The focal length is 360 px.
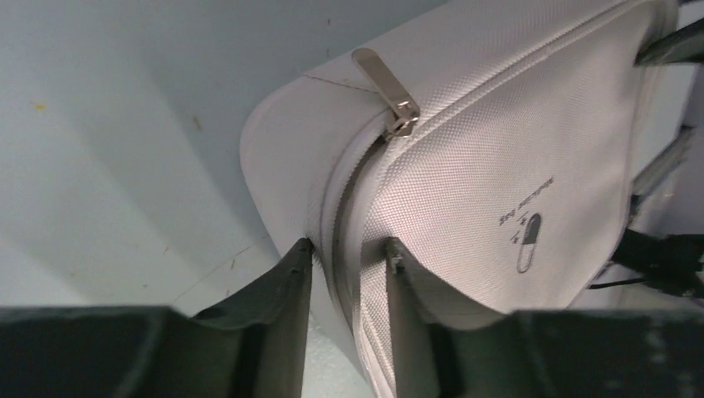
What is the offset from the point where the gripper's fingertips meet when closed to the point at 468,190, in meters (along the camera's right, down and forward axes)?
(0.052, -0.023, 0.008)

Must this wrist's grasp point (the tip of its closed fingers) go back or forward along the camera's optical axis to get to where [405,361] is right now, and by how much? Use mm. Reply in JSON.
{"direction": "back", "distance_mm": 50}

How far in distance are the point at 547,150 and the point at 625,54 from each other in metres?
0.083

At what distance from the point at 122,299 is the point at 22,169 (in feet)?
0.243

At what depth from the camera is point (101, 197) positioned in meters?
0.154

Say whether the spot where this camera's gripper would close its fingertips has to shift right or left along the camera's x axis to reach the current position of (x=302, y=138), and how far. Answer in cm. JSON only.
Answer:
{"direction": "left", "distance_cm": 1.8}

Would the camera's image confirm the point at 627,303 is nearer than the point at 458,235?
No

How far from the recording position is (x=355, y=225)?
4.65 inches

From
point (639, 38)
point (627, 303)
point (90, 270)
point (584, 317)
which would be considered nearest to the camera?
point (584, 317)

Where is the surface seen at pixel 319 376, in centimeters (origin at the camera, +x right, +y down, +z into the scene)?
(-2.9, 14.4, 28.9)

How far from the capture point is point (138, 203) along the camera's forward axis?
164 mm

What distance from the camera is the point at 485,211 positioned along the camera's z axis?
0.564 feet

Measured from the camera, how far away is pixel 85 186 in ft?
0.491

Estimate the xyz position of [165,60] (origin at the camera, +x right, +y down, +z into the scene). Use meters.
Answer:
(-0.080, -0.059, 0.150)

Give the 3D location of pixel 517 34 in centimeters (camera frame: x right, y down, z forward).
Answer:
(6.8, -6.9, 14.8)

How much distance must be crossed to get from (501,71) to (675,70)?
57.5 cm

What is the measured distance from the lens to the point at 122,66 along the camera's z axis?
0.467 ft

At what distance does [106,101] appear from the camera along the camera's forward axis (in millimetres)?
143

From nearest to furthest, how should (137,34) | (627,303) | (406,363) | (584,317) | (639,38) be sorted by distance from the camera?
1. (584,317)
2. (406,363)
3. (137,34)
4. (639,38)
5. (627,303)

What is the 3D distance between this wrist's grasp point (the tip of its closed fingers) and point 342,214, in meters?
0.033

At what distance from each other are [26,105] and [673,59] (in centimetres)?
33.1

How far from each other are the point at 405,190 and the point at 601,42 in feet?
0.468

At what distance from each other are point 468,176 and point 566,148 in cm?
8.7

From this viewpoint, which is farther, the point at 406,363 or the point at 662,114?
the point at 662,114

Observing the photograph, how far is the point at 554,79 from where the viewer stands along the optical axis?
168 mm

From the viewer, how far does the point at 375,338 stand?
144mm
